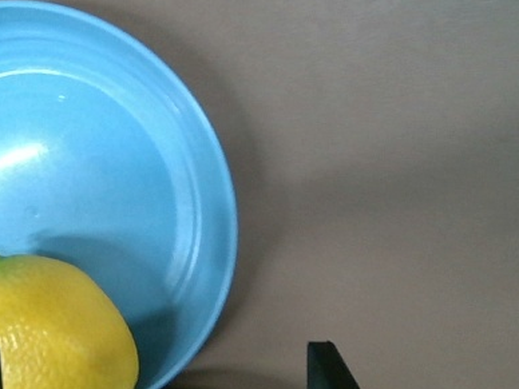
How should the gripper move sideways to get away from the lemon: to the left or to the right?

Right

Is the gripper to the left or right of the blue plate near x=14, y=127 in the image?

Right

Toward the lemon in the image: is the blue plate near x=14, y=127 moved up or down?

Down

